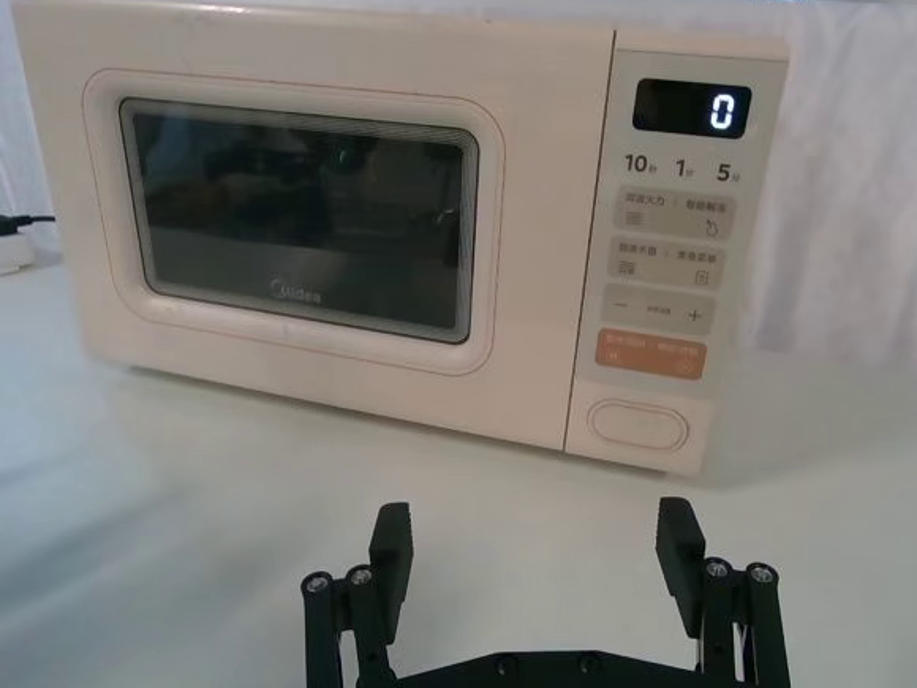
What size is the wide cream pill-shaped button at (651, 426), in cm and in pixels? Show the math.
True size ≈ 5.7 cm
Edges: (588, 418), (688, 432)
Apparent size = √((688 − 588)² + (432 − 418)²) = 101 px
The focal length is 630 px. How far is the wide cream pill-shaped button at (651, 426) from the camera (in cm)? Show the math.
Distance = focal length × true size / apparent size = 630 × 5.7 / 101 = 35.6 cm
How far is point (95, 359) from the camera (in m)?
0.461
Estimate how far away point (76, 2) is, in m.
0.343
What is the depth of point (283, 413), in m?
0.416
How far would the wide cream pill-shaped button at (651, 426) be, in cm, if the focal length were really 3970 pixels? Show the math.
Distance = focal length × true size / apparent size = 3970 × 5.7 / 101 = 224.0 cm
